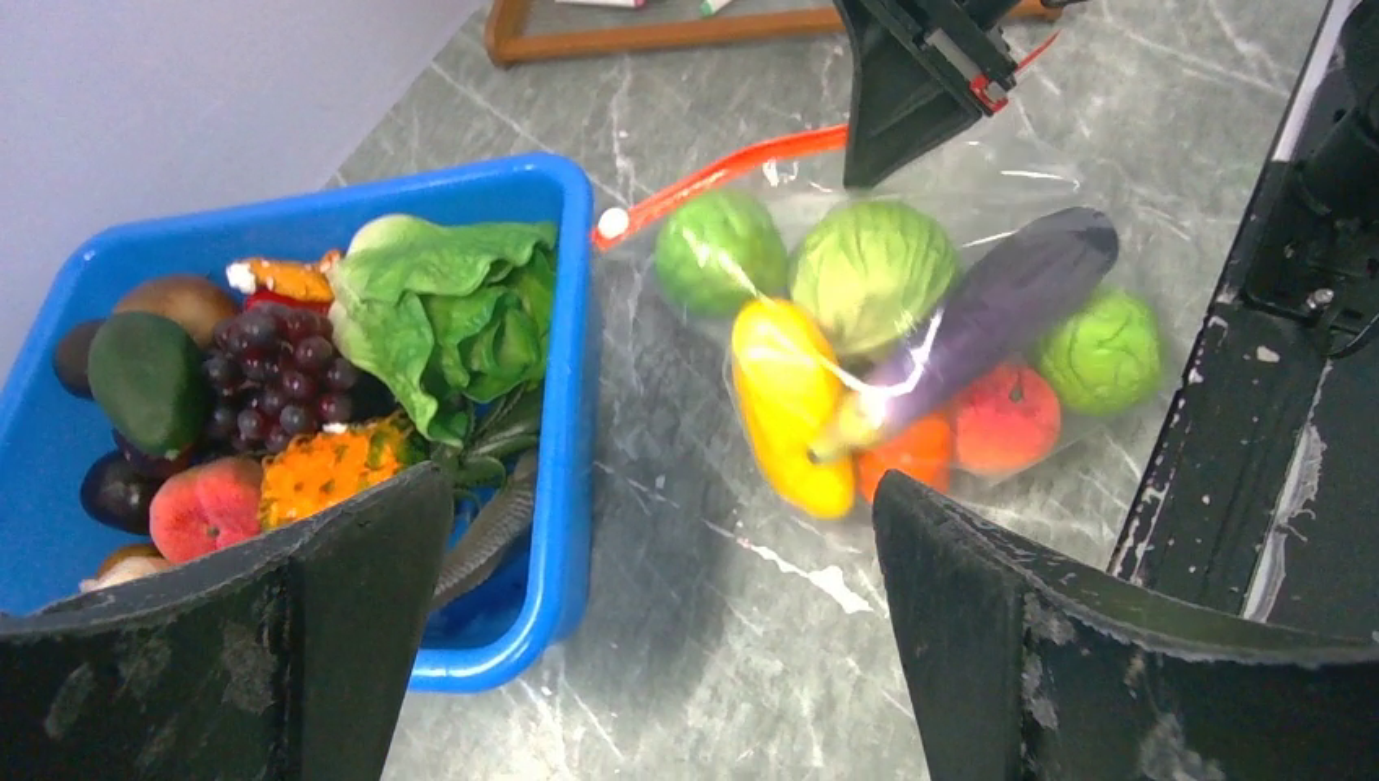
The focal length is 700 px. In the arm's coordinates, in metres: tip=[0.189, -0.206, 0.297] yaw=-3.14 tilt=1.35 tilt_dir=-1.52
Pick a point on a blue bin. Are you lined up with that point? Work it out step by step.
Blue bin: pixel (457, 663)
Going straight down, the gripper lands at: (783, 646)
Gap right in the image ~ -0.135 m
Gap up in the image ~ -0.021 m
Image right, in the arm's axes = (cos(yaw), sin(yaw)) = (cos(-3.14), sin(-3.14)) = (-1.000, -0.002)
Image up, in the arm's axes = (-sin(yaw), cos(yaw)) = (0.002, -1.000)
Move = gap right * image right + gap up * image up = -0.135 * (-1.000, -0.002) + (-0.021) * (0.002, -1.000) = (0.135, 0.021) m
Target = tip + move = (0.189, -0.206) + (0.135, 0.021) = (0.324, -0.185) m
Length of the move = sqrt(0.135**2 + 0.021**2) = 0.137 m
Lined up (within 0.02 m)? 0.137 >= 0.02, so no
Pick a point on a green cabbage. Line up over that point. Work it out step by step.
Green cabbage: pixel (878, 253)
Going straight down, the gripper lands at: (783, 646)
Gap right in the image ~ 0.068 m
Gap up in the image ~ 0.180 m
Image right, in the arm's axes = (cos(yaw), sin(yaw)) = (cos(-3.14), sin(-3.14)) = (-1.000, -0.002)
Image up, in the arm's axes = (-sin(yaw), cos(yaw)) = (0.002, -1.000)
Move = gap right * image right + gap up * image up = 0.068 * (-1.000, -0.002) + 0.180 * (0.002, -1.000) = (-0.068, -0.180) m
Target = tip + move = (0.189, -0.206) + (-0.068, -0.180) = (0.121, -0.386) m
Length of the move = sqrt((-0.068)**2 + (-0.180)**2) = 0.192 m
Lined up already (within 0.02 m)? 0.192 >= 0.02, so no
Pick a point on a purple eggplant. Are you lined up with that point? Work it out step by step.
Purple eggplant: pixel (1031, 283)
Going straight down, the gripper lands at: (783, 646)
Gap right in the image ~ 0.140 m
Gap up in the image ~ 0.157 m
Image right, in the arm's axes = (cos(yaw), sin(yaw)) = (cos(-3.14), sin(-3.14)) = (-1.000, -0.002)
Image up, in the arm's axes = (-sin(yaw), cos(yaw)) = (0.002, -1.000)
Move = gap right * image right + gap up * image up = 0.140 * (-1.000, -0.002) + 0.157 * (0.002, -1.000) = (-0.140, -0.157) m
Target = tip + move = (0.189, -0.206) + (-0.140, -0.157) = (0.049, -0.363) m
Length of the move = sqrt((-0.140)**2 + (-0.157)**2) = 0.210 m
Lined up (within 0.02 m)? 0.210 >= 0.02, so no
